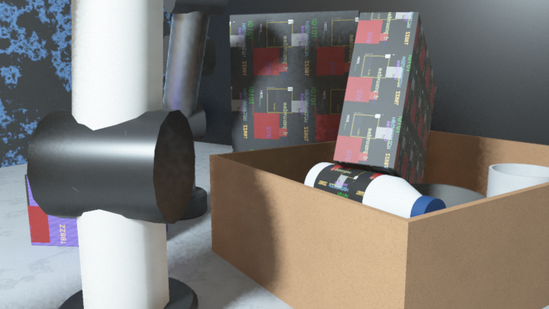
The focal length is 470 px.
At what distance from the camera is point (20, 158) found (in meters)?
1.104

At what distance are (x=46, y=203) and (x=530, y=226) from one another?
388 mm

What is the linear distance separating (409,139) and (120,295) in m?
0.315

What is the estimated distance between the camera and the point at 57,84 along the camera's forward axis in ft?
3.805

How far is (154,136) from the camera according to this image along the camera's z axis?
0.313 metres

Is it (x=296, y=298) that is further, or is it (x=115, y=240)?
(x=296, y=298)

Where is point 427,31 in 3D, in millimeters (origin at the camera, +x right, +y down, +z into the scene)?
(329, -264, 1000)

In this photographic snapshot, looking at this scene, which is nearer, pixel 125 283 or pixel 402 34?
pixel 125 283

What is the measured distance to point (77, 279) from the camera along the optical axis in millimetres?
498

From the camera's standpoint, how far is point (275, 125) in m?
0.753

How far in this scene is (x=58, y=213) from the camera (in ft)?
1.115

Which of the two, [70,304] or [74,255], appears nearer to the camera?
[70,304]

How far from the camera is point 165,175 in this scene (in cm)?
32.9

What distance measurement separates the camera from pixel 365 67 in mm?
455

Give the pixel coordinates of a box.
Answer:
[388, 97]

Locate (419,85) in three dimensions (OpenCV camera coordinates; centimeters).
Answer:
(15.4, -7.4, 49.8)

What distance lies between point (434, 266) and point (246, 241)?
22.2 centimetres

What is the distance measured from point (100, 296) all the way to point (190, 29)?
0.368 m
